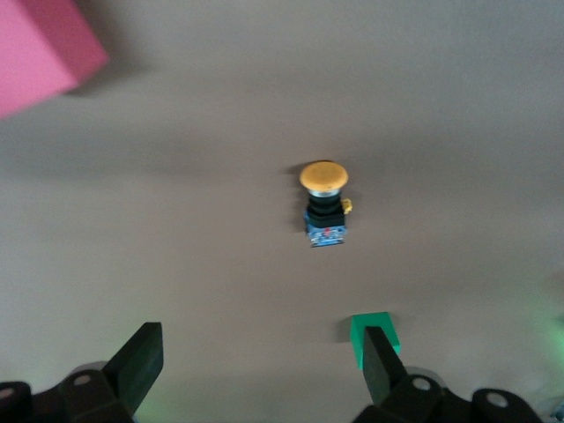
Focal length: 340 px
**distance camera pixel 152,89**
around 25.1 cm

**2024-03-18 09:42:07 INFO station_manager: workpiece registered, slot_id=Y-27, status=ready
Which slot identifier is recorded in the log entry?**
Slot Y-27

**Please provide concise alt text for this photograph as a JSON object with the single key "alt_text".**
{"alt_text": "A small orange-capped device with a black body and blue base on a grey surface, with a pink block at the upper left, a green block below, and two black gripper fingers at the bottom edge."}

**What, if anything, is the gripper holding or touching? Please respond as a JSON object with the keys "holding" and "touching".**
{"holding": null, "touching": "unclear; the right finger overlaps a green block in the view, but contact cannot be confirmed"}

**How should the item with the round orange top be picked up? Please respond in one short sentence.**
Grasp it gently by the sides of its body, without pressing down on its top.

